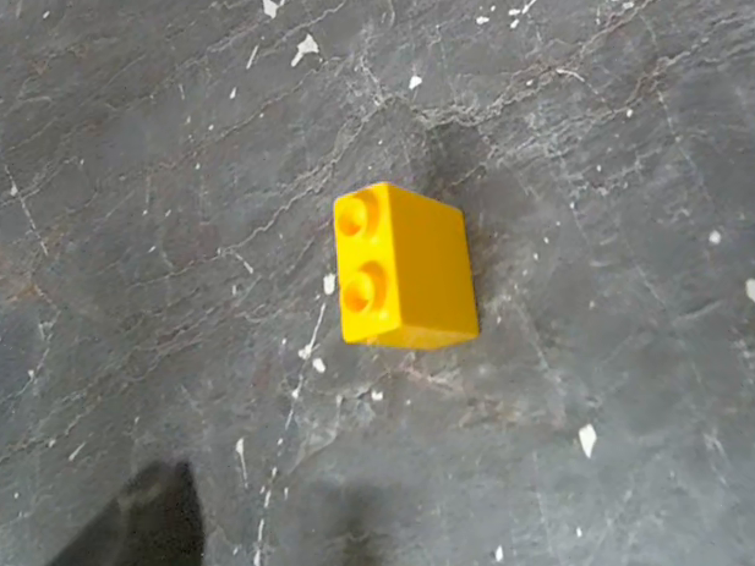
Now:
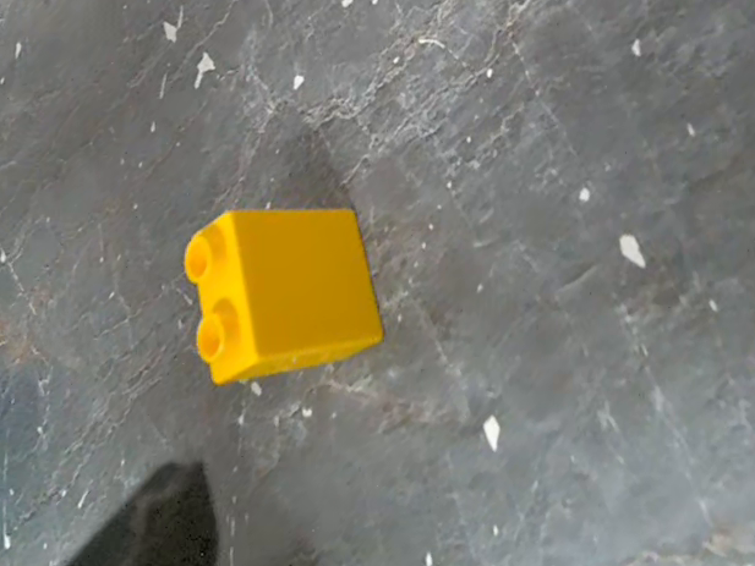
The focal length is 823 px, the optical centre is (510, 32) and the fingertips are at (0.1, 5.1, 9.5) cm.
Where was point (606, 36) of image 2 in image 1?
[754, 103]
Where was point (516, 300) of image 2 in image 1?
[630, 321]
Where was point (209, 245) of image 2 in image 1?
[365, 208]
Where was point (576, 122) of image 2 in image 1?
[715, 172]
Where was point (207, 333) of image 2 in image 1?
[348, 292]
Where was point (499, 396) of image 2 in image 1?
[600, 407]
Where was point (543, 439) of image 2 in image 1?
[643, 452]
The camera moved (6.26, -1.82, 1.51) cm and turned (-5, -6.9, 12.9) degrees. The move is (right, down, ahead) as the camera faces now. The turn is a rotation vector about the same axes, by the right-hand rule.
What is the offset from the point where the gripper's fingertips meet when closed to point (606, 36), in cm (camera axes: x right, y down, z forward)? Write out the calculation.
Match in image 1: (754, 103)
Lens distortion: small
Corrected for the turn = (754, 103) rotated by (5, 6.9, -12.9) degrees = (867, -37)
Disparity in x = 867 − 606 = 261 px
Pixels from centre = 867 − 510 = 357 px
Depth = (focal length × move right − pixels from centre × move ahead) ÷ disparity = (823 × 6.26 − 357 × 1.51) ÷ 261 = (5151.98 − 539.07) ÷ 261 = 4612.91 ÷ 261 = 17.7 cm
Right of the camera = (x − centre x) × depth ÷ focal length = (606 − 510) × 17.7 ÷ 823 = 2.1 cm
Down from the camera = (y − centre y) × depth ÷ focal length = (36 − 32) × 17.7 ÷ 823 = 0.1 cm
From the fingertips = (right, down, depth) − fingertips = (2.1, 0.1, 17.7) − (0.1, 5.1, 9.5) = (2.0, -5.0, 8.2) cm
Between the fingers? no
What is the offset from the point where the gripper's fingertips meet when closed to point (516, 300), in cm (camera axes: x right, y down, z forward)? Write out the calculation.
Match in image 1: (630, 321)
Lens distortion: small
Corrected for the turn = (630, 321) rotated by (5, 6.9, -12.9) degrees = (783, 205)
Disparity in x = 783 − 516 = 267 px
Pixels from centre = 783 − 510 = 273 px
Depth = (focal length × move right − pixels from centre × move ahead) ÷ disparity = (823 × 6.26 − 273 × 1.51) ÷ 267 = (5151.98 − 412.23) ÷ 267 = 4739.75 ÷ 267 = 17.8 cm
Right of the camera ≈ 0.1 cm
Down from the camera ≈ 5.4 cm
From the fingertips = (right, down, depth) − fingertips = (0.1, 5.4, 17.8) − (0.1, 5.1, 9.5) = (0.0, 0.3, 8.3) cm
Between the fingers? no
